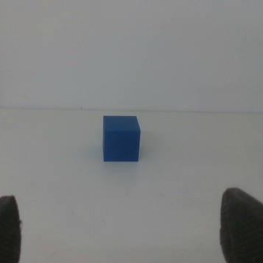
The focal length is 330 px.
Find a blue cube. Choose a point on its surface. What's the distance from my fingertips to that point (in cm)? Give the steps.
Where the fingertips would meet: at (123, 217), depth ≈ 11.9 cm
Blue cube: at (121, 137), depth ≈ 46.9 cm
Forward = object depth − fingertip depth = 46.9 − 11.9 = 35.0 cm
Right of the fingertips ≈ 0.9 cm
Down from the fingertips ≈ -2.2 cm
Total distance = √(forward² + right² + down²) = √(35.0² + 0.9² + (-2.2)²) = 35.1 cm
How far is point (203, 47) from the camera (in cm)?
59.8
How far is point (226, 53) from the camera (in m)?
0.604
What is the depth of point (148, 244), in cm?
34.6
